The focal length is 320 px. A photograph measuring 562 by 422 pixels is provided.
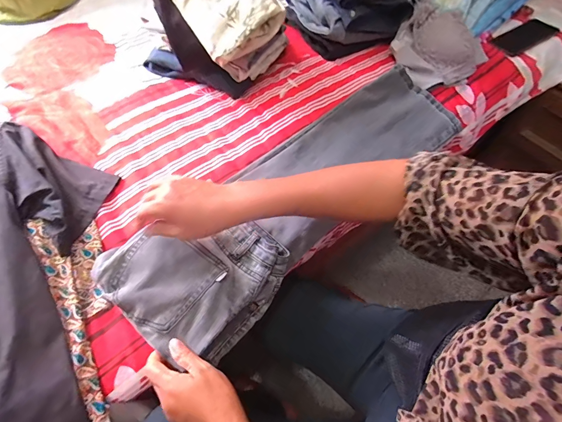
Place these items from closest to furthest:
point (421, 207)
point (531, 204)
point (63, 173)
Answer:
point (531, 204), point (421, 207), point (63, 173)

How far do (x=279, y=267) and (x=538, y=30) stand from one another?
90.8cm

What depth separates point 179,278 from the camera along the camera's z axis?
0.43 m

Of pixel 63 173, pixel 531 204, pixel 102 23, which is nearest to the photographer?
pixel 531 204

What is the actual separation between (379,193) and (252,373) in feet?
2.23

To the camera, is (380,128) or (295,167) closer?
(295,167)

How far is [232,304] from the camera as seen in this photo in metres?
0.44

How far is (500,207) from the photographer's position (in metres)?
0.28

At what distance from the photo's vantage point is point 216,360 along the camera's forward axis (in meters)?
0.43

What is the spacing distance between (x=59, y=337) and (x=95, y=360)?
0.184 feet

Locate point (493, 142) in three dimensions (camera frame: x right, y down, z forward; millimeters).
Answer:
(656, -212, 979)

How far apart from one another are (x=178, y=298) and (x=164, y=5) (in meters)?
0.55

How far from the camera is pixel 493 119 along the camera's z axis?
73.5 cm

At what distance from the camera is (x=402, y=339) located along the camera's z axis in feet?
1.36

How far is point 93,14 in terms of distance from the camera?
2.641ft

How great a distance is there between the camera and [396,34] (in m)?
0.73

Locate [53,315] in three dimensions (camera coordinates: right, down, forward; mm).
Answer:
(-312, 143, 434)

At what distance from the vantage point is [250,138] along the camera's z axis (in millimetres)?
630

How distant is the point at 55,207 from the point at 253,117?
384 mm

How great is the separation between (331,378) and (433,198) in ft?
1.19

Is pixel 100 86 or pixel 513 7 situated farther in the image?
pixel 513 7

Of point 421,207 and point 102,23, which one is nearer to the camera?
point 421,207

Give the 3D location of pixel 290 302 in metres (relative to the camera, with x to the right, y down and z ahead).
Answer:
(0.017, 0.161, 0.558)
